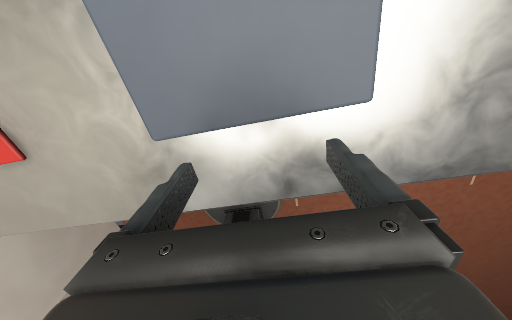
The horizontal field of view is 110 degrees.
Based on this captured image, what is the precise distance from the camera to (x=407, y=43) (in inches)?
7.26

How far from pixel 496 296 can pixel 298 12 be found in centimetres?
346.9

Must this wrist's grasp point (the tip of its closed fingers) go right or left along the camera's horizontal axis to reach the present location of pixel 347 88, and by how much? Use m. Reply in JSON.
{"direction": "right", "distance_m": 0.078}

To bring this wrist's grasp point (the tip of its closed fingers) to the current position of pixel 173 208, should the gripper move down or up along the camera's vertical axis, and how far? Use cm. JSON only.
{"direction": "down", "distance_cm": 3.1}

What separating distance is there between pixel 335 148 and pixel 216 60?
118mm

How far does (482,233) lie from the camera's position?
1.497 metres

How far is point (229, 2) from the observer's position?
0.437 ft

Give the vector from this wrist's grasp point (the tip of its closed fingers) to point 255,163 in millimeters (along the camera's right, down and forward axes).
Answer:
(-2, 4, 105)

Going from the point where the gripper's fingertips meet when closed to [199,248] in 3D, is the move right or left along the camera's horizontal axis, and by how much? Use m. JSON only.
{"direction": "left", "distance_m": 0.020}

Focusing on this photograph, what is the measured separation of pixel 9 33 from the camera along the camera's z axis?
0.192 metres

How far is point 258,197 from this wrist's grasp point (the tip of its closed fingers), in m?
0.147

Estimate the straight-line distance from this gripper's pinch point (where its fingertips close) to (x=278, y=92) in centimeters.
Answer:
6.5

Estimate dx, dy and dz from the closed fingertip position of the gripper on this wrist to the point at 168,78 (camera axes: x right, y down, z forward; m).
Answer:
(-0.078, -0.073, 0.007)

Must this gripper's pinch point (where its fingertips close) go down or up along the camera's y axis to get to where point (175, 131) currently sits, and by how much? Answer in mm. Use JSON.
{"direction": "up", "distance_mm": 30}

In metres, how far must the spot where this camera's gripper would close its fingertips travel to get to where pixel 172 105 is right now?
0.097

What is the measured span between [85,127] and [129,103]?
0.077m

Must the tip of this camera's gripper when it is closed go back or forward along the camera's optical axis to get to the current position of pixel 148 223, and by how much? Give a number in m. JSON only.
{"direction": "back", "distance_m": 0.056}

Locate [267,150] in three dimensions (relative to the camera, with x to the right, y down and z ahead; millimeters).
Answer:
(16, -13, 248)

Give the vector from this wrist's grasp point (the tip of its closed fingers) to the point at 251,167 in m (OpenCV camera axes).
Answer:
(-0.008, 0.009, 0.109)

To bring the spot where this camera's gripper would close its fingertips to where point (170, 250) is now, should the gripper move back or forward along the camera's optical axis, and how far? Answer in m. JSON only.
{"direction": "back", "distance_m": 0.091}
